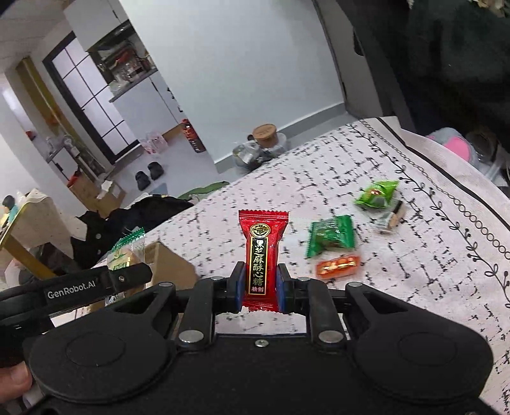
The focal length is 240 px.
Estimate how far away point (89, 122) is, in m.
2.36
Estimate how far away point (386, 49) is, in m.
0.26
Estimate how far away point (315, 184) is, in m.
0.37
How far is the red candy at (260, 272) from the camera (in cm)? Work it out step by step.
Real span ≈ 6.0 cm
Endpoints: (259, 310), (263, 210)
Span in pixels = √((263 − 259)² + (310 − 210)²) = 100 px
Distance from the camera = focal length × real span ÷ span in pixels = 240 × 6.0 ÷ 100 = 14.4 cm
